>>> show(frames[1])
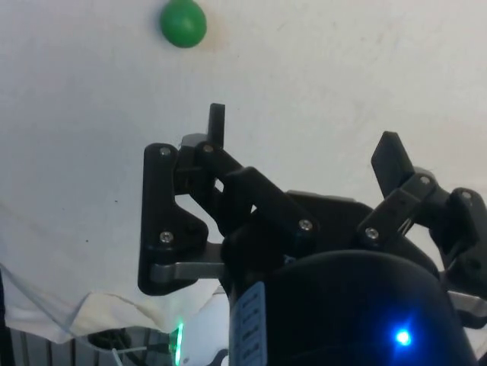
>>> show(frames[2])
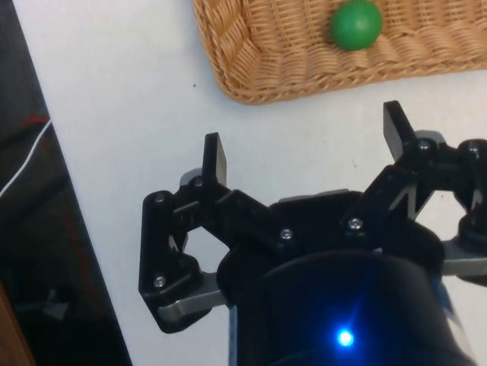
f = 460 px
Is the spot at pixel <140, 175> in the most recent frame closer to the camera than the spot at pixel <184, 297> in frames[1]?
yes
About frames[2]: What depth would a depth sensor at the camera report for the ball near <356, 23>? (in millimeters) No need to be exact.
387 millimeters
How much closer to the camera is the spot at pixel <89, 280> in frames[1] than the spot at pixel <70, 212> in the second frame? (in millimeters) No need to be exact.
872 millimeters
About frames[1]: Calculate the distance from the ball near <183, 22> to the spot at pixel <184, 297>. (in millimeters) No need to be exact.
398 millimeters
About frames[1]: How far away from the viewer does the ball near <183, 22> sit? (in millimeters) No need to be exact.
422 millimeters
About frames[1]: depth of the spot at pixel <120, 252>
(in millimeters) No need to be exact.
653 millimeters
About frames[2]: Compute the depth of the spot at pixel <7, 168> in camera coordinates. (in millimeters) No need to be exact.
1528 millimeters
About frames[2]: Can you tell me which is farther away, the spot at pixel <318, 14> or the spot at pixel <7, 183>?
the spot at pixel <7, 183>
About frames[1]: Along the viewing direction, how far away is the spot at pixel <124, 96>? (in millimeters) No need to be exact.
505 millimeters
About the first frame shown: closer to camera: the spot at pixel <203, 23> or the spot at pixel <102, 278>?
the spot at pixel <203, 23>
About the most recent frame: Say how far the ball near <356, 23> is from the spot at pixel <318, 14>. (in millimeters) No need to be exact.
46 millimeters
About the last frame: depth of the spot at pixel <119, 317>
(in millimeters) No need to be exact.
640 millimeters
